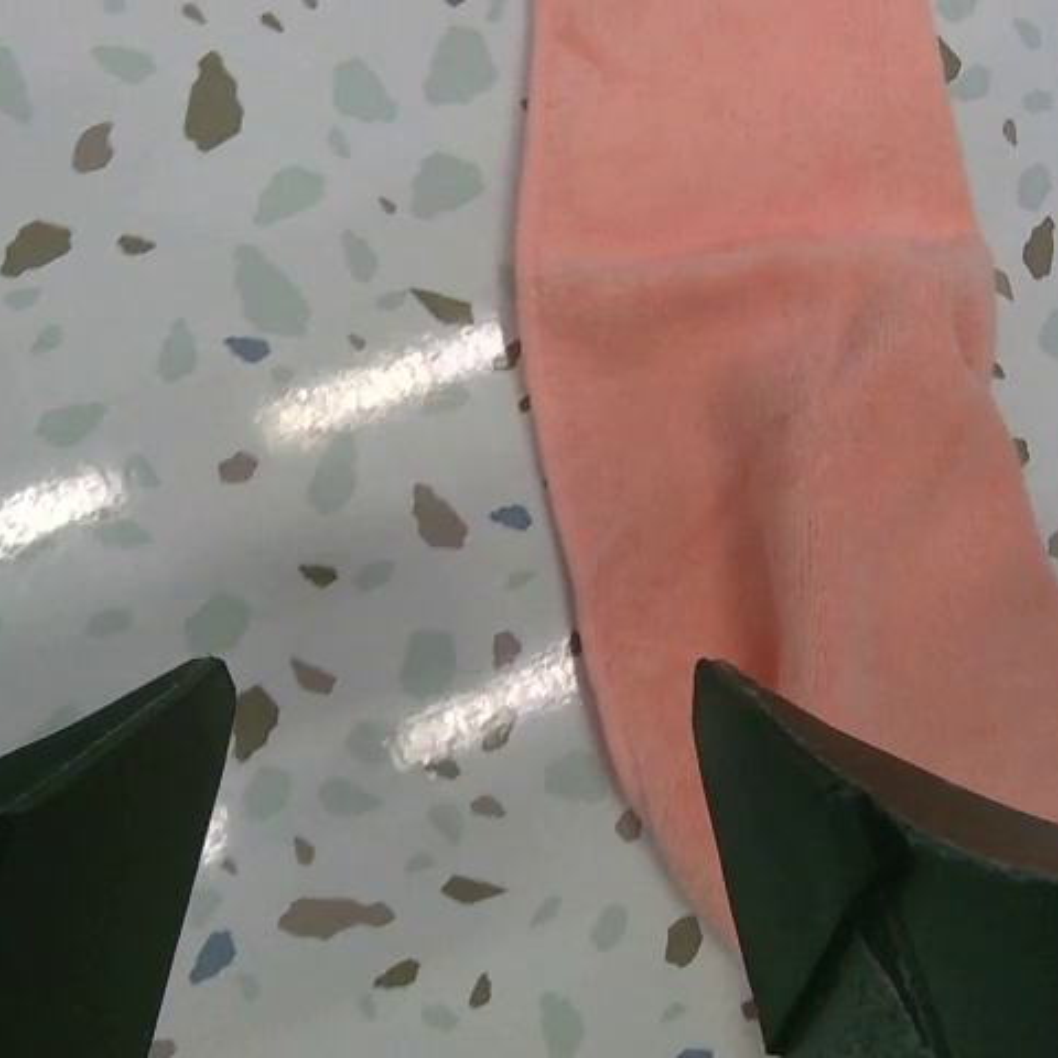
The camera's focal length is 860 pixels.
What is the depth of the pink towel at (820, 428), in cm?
25.8
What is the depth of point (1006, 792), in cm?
27.2
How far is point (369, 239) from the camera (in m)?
0.233
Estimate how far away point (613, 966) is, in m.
0.257
